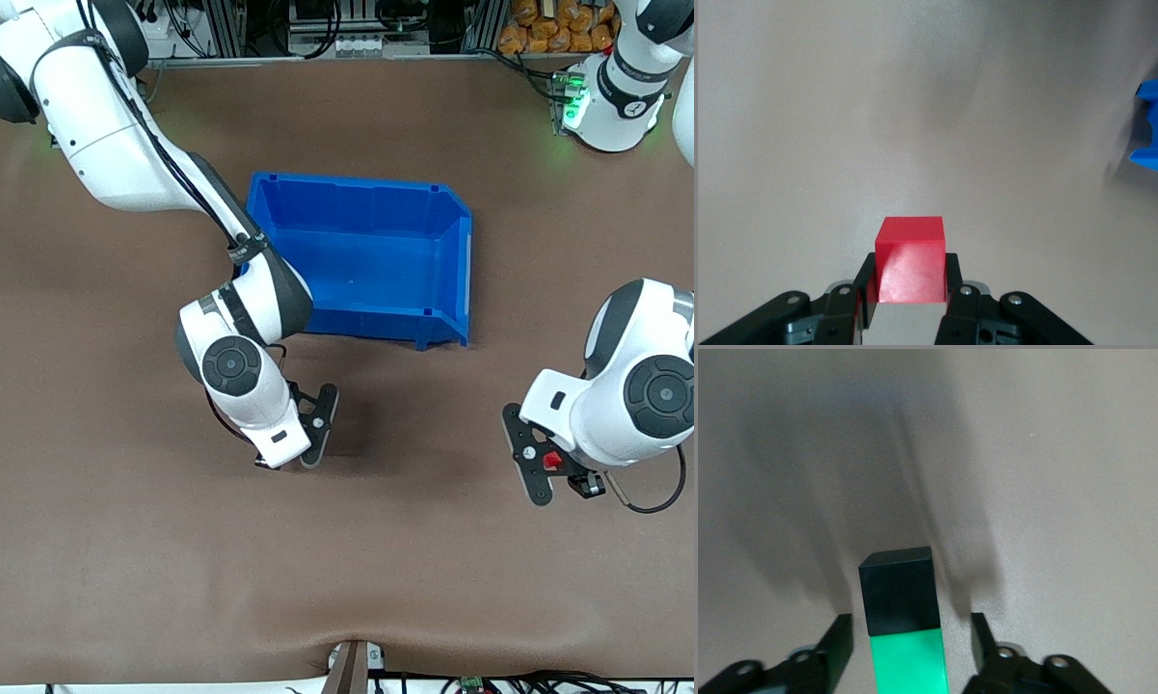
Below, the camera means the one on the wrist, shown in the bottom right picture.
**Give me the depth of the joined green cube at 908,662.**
120 millimetres

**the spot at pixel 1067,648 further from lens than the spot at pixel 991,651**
yes

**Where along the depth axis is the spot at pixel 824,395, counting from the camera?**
155 millimetres

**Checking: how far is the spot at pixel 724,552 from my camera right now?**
159 millimetres

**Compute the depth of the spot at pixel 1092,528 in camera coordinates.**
159 millimetres

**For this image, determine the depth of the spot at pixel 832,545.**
159 millimetres

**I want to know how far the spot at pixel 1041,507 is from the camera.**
158 millimetres

